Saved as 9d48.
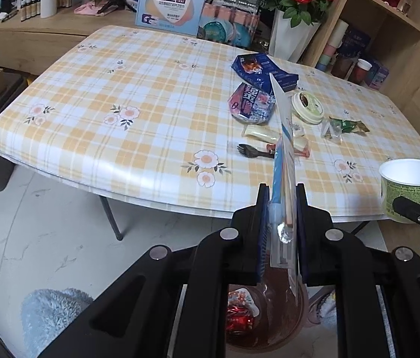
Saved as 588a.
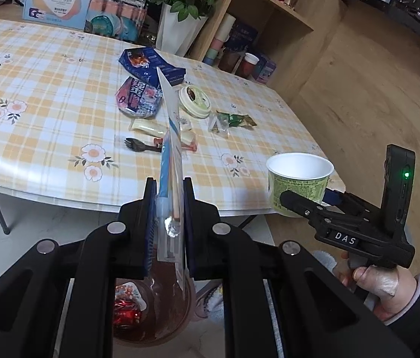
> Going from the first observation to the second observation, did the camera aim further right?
yes
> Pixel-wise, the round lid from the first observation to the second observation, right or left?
left
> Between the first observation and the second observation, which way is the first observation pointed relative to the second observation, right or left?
left
